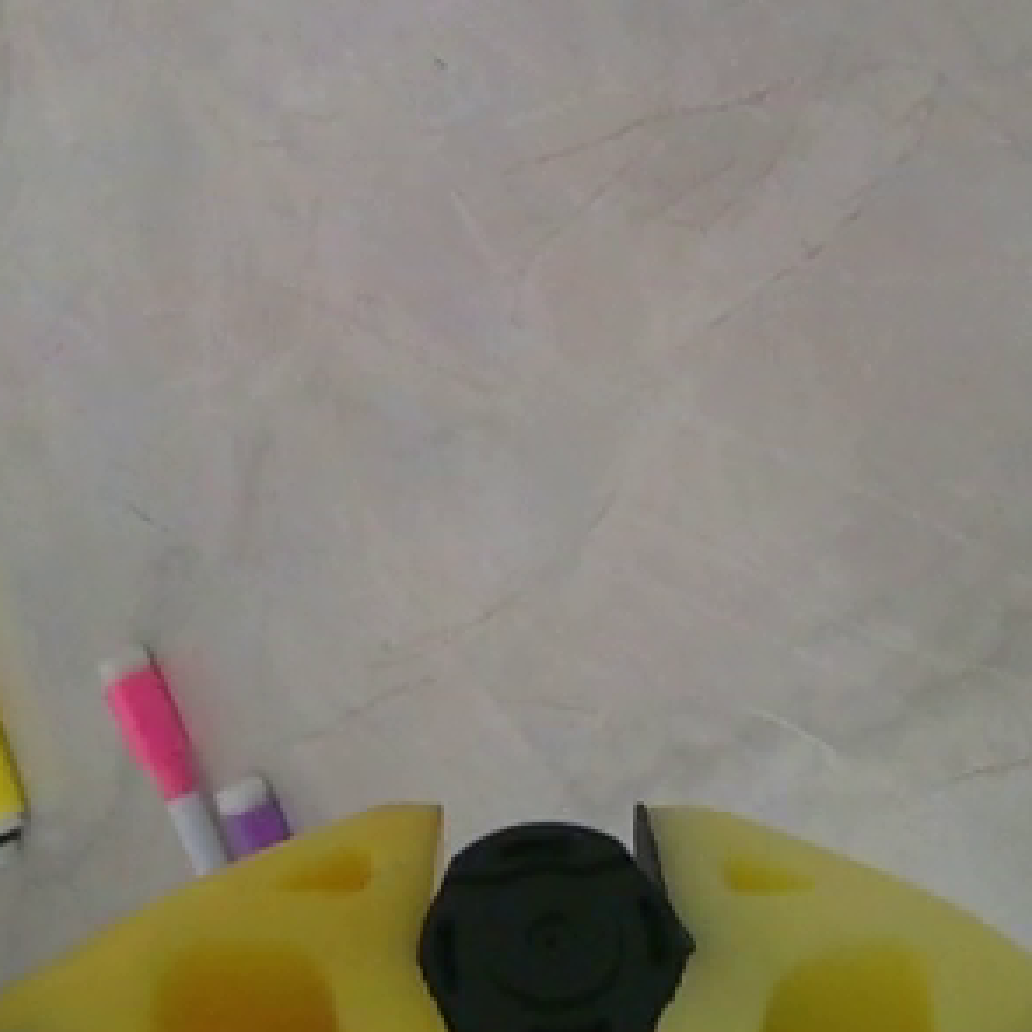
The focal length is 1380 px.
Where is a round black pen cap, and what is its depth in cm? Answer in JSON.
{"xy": [550, 942], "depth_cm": 7.2}
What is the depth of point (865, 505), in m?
0.200
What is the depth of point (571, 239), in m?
0.230
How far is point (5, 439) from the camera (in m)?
0.411
